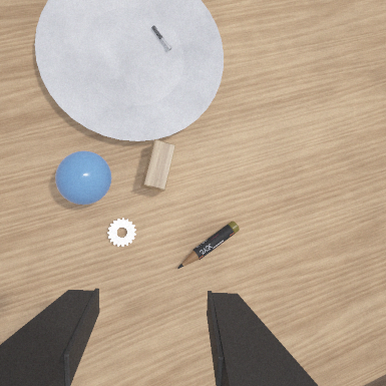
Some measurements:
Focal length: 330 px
Q: The gear — depth (centimeters)? Roughly is fine.
A: 37
Q: How far is the bolt from the end of the gripper fingers (centimeters)? Roughly is fine.
A: 36
Q: To reach the plate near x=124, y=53, how far do I go left or right, up or down, forward or back (centimeters)? Roughly is fine. Positive means right and down and forward.
A: (-6, -12, +33)
Q: how far ahead of the gripper tips is the marker along its axis
Measure in centimeters. Roughly is fine.
A: 27
Q: Where's the marker relative to the claw, left or right?
A: right
Q: so is the ball left of the tool tip or what
Write 1 for yes and 0 for no.
A: 1
Q: sideways move needed to align with the gear (centimeters)? Roughly is fine. Count right as positive.
A: -5
Q: How far away is the block from the hand's fingertips (centimeters)? Roughly is fine.
A: 26
